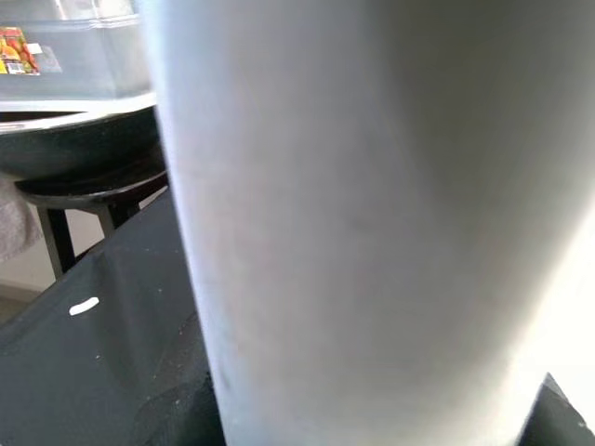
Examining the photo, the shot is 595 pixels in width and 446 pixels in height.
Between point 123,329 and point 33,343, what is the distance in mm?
54

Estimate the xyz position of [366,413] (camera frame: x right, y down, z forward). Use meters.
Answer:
(0.011, 0.032, 0.061)

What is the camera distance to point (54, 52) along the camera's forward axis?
47.1cm

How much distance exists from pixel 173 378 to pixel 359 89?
56 millimetres

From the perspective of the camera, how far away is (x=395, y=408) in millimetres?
60

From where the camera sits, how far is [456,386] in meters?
0.06

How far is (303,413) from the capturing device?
0.06 meters

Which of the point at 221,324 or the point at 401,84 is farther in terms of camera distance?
the point at 221,324

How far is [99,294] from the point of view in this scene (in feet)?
0.90

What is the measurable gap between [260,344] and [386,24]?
0.05 m

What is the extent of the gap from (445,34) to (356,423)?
58mm

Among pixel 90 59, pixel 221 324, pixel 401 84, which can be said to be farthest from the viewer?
pixel 90 59

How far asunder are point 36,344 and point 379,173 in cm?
27.1

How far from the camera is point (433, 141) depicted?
4.5 cm

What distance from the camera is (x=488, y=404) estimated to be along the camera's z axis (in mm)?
60

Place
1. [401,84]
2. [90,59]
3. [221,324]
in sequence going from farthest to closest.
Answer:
[90,59], [221,324], [401,84]

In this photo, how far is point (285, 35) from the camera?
0.04 metres

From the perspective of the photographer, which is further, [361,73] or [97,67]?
[97,67]

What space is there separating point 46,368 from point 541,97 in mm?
272

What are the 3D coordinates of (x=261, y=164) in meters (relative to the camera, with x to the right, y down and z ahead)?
(-0.005, -0.007, 0.050)

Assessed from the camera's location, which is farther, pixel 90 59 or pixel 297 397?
pixel 90 59

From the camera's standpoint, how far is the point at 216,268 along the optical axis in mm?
60

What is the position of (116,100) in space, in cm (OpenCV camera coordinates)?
(-22.4, -14.5, 46.9)
